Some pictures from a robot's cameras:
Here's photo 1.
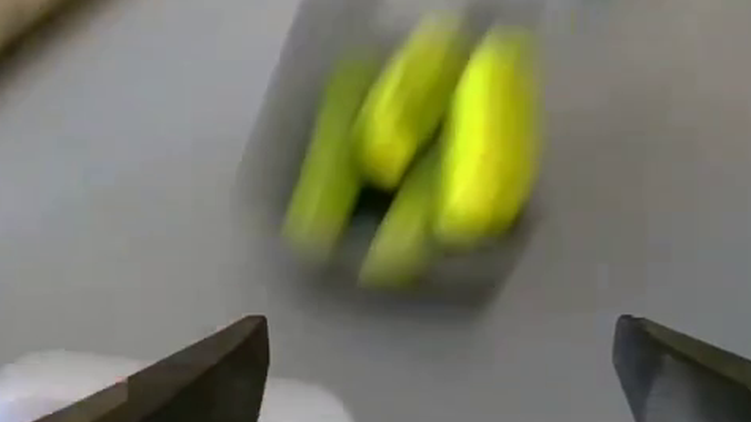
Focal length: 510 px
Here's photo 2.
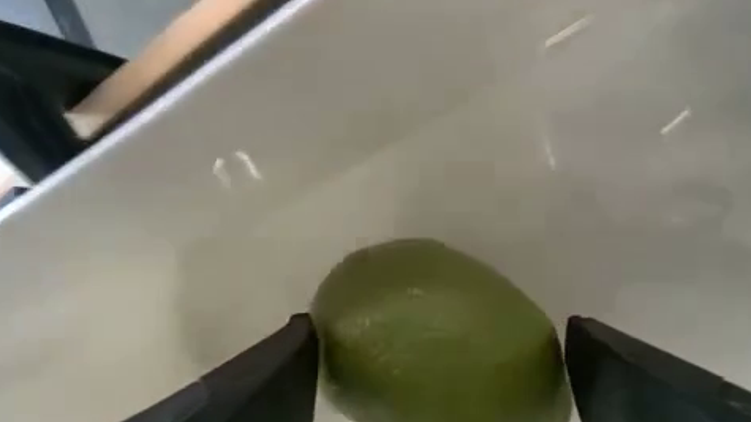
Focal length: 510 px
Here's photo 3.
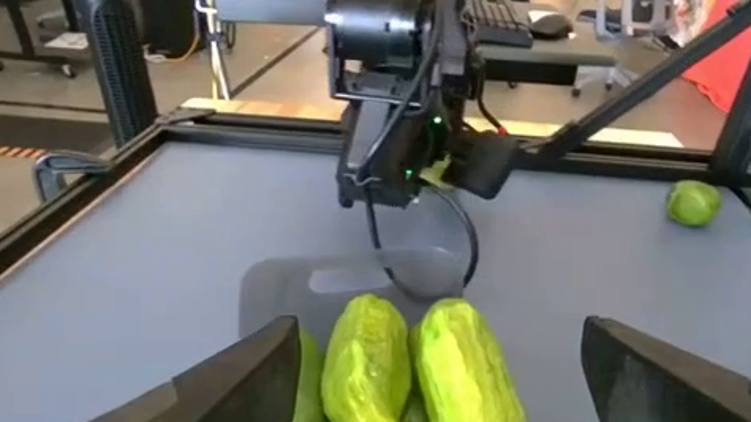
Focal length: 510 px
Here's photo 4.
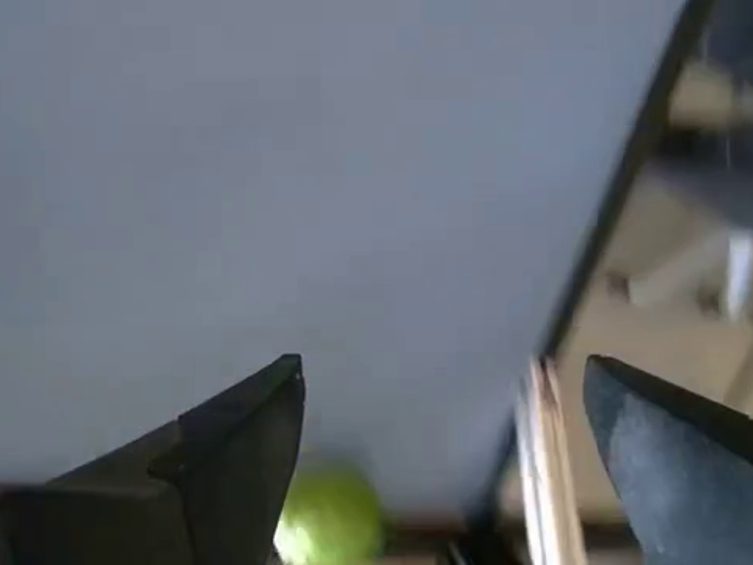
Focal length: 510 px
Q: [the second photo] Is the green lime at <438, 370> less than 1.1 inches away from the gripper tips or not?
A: Yes
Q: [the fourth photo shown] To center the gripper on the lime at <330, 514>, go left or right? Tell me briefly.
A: Going by the photo, left.
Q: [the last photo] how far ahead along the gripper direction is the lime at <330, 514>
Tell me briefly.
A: 3.7 inches or so.
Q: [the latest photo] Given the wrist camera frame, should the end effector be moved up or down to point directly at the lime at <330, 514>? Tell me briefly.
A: Down, in the camera frame.
